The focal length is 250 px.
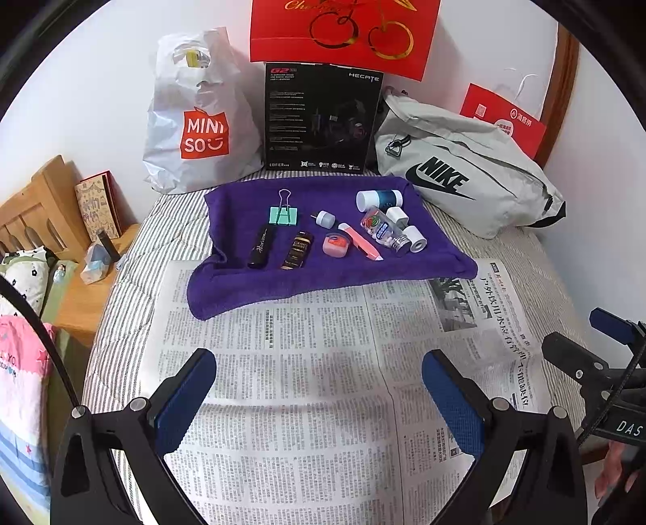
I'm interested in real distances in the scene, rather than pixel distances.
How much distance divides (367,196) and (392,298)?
0.570 feet

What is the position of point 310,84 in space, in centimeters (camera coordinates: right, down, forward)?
(-1.5, -34.2, 33.4)

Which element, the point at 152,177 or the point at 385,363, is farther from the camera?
the point at 152,177

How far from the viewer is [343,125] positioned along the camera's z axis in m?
0.41

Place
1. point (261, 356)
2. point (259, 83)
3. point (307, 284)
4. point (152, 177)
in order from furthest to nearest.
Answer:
point (152, 177) > point (259, 83) > point (307, 284) > point (261, 356)

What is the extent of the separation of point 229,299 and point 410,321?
8.62 inches

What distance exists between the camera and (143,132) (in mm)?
418

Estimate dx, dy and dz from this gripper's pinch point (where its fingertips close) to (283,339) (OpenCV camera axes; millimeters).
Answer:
(-40, 30, 136)

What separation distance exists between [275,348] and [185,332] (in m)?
0.11

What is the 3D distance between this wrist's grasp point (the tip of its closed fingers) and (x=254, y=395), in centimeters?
13.5

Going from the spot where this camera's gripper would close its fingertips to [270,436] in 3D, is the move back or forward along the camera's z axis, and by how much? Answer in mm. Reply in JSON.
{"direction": "forward", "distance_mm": 59}

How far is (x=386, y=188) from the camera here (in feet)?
1.40

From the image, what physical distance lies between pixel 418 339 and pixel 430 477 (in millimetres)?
165

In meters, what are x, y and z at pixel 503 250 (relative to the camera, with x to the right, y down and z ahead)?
(0.375, -0.060, 0.402)

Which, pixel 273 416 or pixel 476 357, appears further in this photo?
pixel 476 357

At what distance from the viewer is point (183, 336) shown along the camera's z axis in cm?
25.1

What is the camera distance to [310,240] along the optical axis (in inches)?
13.47

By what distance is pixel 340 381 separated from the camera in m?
0.24

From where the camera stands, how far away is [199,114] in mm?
292

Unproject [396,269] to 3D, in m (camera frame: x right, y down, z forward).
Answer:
(0.098, -0.013, 0.305)

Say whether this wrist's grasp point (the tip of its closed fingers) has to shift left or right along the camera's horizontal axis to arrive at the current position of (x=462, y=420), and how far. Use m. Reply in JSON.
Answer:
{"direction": "right", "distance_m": 0.050}

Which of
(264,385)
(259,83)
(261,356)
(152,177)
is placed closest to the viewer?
(264,385)

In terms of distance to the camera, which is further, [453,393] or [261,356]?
[261,356]

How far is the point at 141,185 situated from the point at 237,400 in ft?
2.16

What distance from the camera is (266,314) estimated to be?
28.2 centimetres

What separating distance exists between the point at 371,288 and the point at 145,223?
40.7 cm

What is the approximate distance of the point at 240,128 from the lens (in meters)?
0.35
